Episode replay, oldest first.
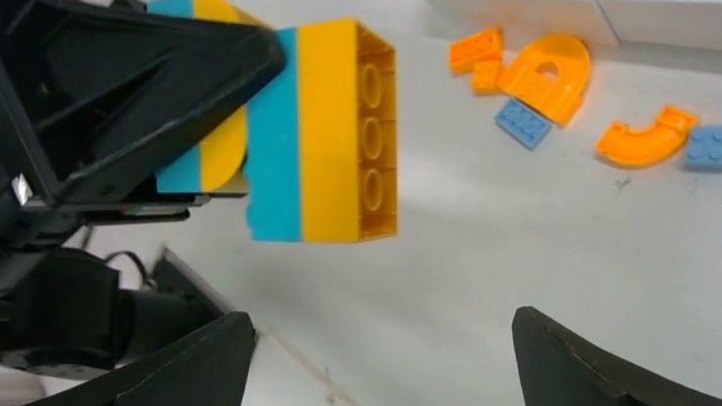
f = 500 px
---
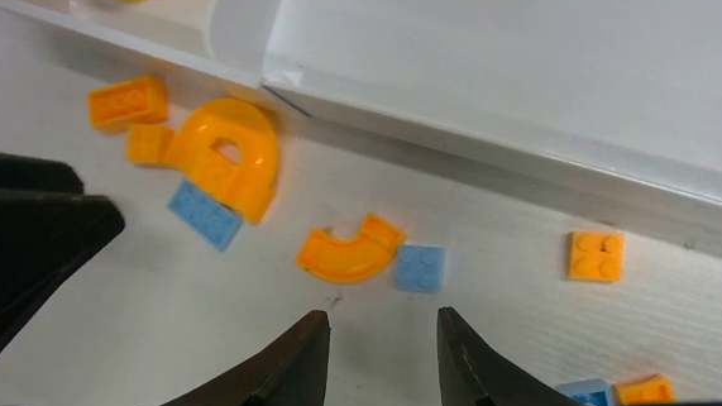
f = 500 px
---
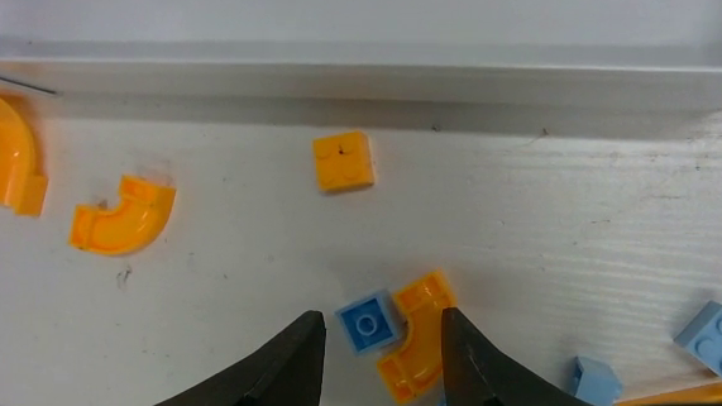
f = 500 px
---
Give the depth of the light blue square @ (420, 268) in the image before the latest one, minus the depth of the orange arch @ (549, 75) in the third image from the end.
-3.5 inches
